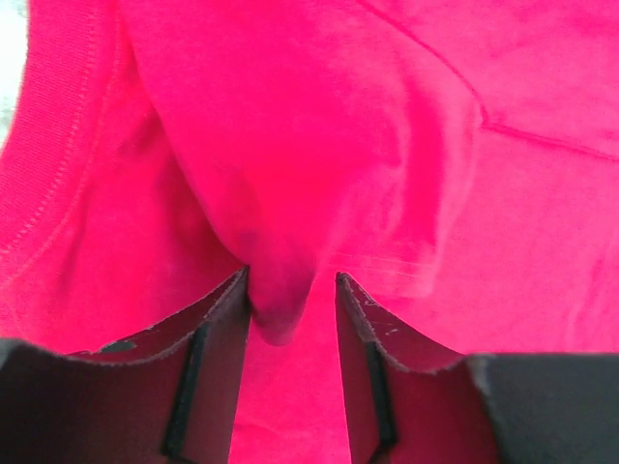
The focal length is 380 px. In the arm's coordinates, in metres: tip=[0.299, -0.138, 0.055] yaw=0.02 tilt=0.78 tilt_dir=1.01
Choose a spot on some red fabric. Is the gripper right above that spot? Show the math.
Red fabric: at (422, 149)
Spot straight below the gripper: (273, 265)
Gap right in the image ~ 0.093 m
Gap up in the image ~ 0.049 m
Image right, in the arm's axes = (cos(yaw), sin(yaw)) = (cos(0.02), sin(0.02)) = (1.000, 0.020)
Image up, in the arm's axes = (-sin(yaw), cos(yaw)) = (-0.020, 1.000)
Move = gap right * image right + gap up * image up = 0.093 * (1.000, 0.020) + 0.049 * (-0.020, 1.000) = (0.092, 0.051) m
New position = tip + move = (0.299, -0.138) + (0.092, 0.051) = (0.391, -0.087) m
Distance to move = sqrt(0.092**2 + 0.051**2) = 0.105 m
Lined up (within 0.02 m)? 0.105 >= 0.02, so no
